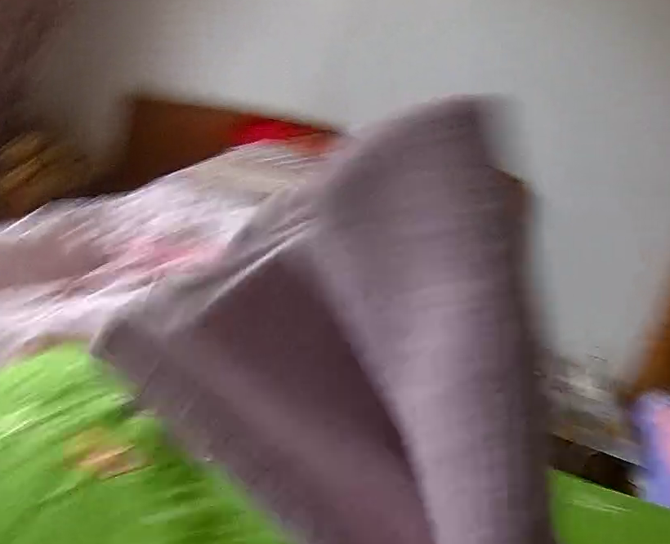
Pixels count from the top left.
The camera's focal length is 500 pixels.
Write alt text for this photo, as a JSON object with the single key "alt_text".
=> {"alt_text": "Blurry view of a greyish-mauve cloth in front of a bright green surface, with rumpled pale fabric and a brown wooden panel against a plain wall."}
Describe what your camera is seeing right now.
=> The view is blurred by motion and looks like a bedroom with a plain pale wall. A greyish-mauve piece of fabric is held up or folded in front, above a bright green surface that looks like bedding. Behind it are rumpled whitish and pink fabric, a brown wooden panel and a spot of red.
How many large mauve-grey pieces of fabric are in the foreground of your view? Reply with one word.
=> One
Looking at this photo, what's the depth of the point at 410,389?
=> 0.06 m.
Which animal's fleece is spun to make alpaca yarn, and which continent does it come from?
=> The alpaca, from South America
